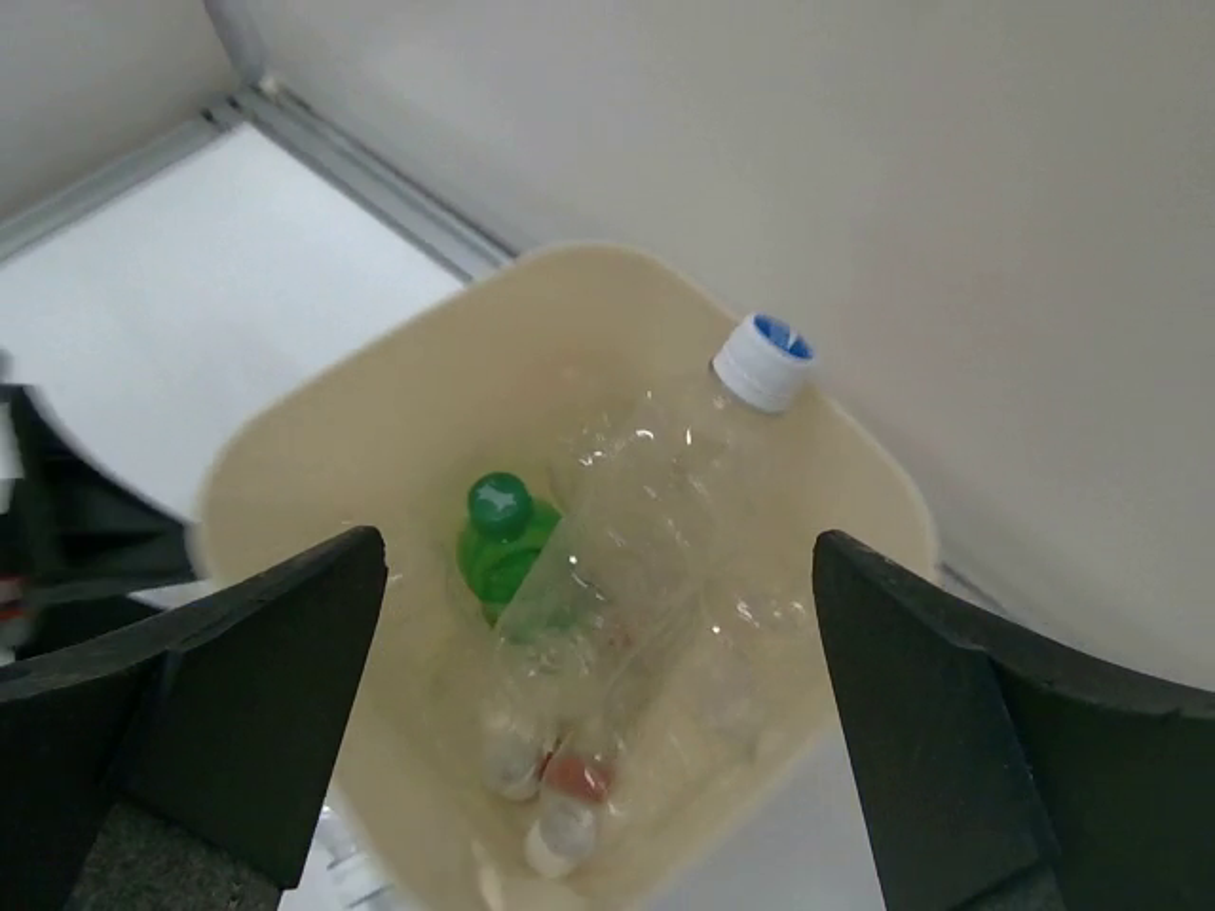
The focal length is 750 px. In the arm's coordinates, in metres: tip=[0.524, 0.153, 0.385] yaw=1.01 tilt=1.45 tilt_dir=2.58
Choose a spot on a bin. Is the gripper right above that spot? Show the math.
Bin: pixel (469, 390)
Spot straight below the gripper: (582, 800)
Offset right in the picture ≈ -0.056 m
Offset up in the picture ≈ 0.134 m
Picture right, in the arm's axes = (cos(yaw), sin(yaw)) = (cos(1.01), sin(1.01)) = (0.532, 0.847)
Picture up, in the arm's axes = (-sin(yaw), cos(yaw)) = (-0.847, 0.532)
Move = offset right × picture right + offset up × picture up = -0.056 × (0.532, 0.847) + 0.134 × (-0.847, 0.532) = (-0.143, 0.024) m
Target = tip + move = (0.524, 0.153) + (-0.143, 0.024) = (0.381, 0.177) m
Length of the move = √((-0.143)² + 0.024²) = 0.145 m
Lined up (within 0.02 m)? 0.145 ≥ 0.02, so no
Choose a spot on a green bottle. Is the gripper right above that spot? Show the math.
Green bottle: pixel (507, 526)
Spot straight below the gripper: (582, 800)
Offset right in the picture ≈ -0.041 m
Offset up in the picture ≈ 0.097 m
Picture right, in the arm's axes = (cos(yaw), sin(yaw)) = (cos(1.01), sin(1.01)) = (0.532, 0.847)
Picture up, in the arm's axes = (-sin(yaw), cos(yaw)) = (-0.847, 0.532)
Move = offset right × picture right + offset up × picture up = -0.041 × (0.532, 0.847) + 0.097 × (-0.847, 0.532) = (-0.104, 0.017) m
Target = tip + move = (0.524, 0.153) + (-0.104, 0.017) = (0.420, 0.170) m
Length of the move = √((-0.104)² + 0.017²) = 0.105 m
Lined up (within 0.02 m)? 0.105 ≥ 0.02, so no
